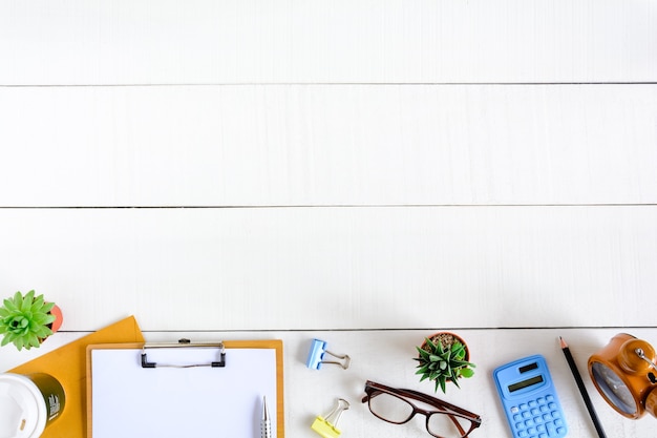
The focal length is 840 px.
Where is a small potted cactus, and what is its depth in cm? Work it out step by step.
Pixel: (444, 359)
Edges: (418, 353), (474, 366)
Apparent size = √((474 − 418)² + (366 − 353)²) = 57 px
True size ≈ 6.4 cm
Distance = focal length × true size / apparent size = 840 × 6.4 / 57 = 94.3 cm
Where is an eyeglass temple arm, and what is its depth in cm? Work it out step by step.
Pixel: (442, 404)
Edges: (400, 390), (480, 418)
Apparent size = √((480 − 400)² + (418 − 390)²) = 85 px
True size ≈ 9.7 cm
Distance = focal length × true size / apparent size = 840 × 9.7 / 85 = 95.9 cm
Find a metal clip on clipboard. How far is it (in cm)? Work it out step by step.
Pixel: (184, 345)
Edges: (142, 354), (225, 353)
Apparent size = √((225 − 142)² + (354 − 353)²) = 83 px
True size ≈ 9.6 cm
Distance = focal length × true size / apparent size = 840 × 9.6 / 83 = 97.2 cm
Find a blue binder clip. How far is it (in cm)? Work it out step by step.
Pixel: (320, 353)
Edges: (309, 353), (351, 361)
Apparent size = √((351 − 309)² + (361 − 353)²) = 43 px
True size ≈ 4.9 cm
Distance = focal length × true size / apparent size = 840 × 4.9 / 43 = 95.7 cm
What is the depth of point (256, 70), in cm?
99.0
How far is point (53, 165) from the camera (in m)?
0.99
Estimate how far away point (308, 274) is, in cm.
98.4
